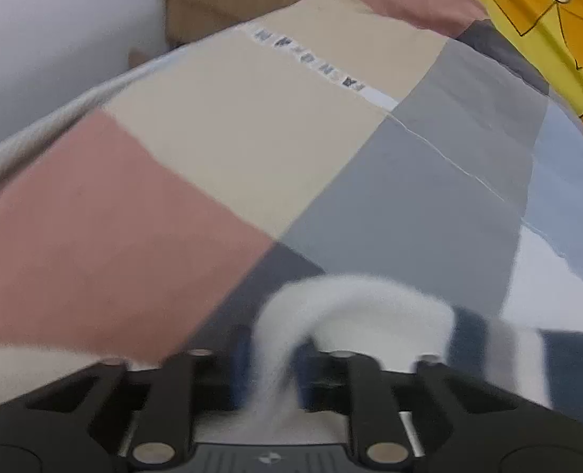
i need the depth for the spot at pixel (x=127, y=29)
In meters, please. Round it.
0.86

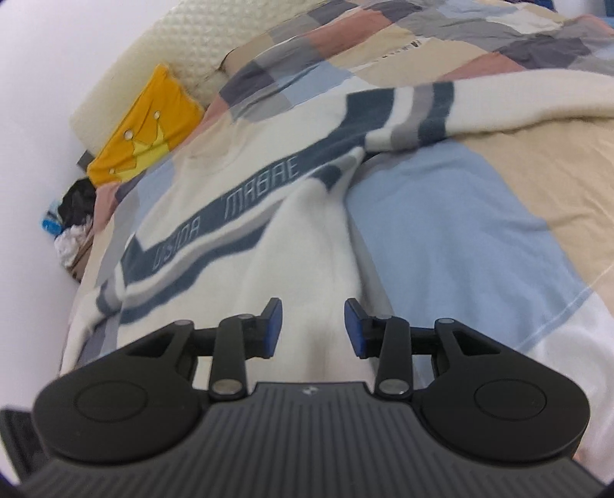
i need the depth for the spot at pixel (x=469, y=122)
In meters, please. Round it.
0.28

